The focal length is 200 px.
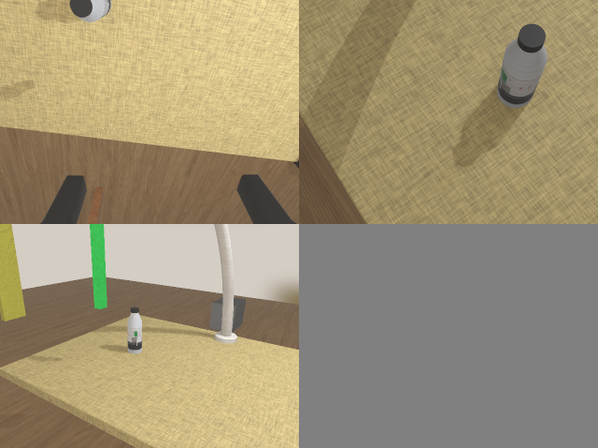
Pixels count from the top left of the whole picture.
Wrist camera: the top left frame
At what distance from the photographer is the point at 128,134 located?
2.033ft

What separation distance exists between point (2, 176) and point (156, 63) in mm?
1839

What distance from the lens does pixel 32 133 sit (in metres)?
1.466

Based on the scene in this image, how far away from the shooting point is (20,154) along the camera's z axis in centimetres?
155.3

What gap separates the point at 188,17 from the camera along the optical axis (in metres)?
0.476

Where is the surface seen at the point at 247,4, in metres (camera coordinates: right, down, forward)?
(0.211, -0.230, 0.470)

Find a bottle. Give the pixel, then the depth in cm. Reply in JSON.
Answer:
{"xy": [85, 5], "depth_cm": 31.1}

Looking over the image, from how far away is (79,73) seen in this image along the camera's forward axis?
1.720 ft

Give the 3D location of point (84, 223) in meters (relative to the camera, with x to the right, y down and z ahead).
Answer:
(-0.694, 1.197, 2.026)

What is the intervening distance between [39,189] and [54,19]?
1.767 m

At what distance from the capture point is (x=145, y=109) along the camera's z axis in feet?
1.906

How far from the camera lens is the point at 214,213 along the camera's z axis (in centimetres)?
202.0

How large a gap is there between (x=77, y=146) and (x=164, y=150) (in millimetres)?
677

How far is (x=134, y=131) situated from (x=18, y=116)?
0.337 m

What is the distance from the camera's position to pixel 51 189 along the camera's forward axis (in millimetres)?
1754
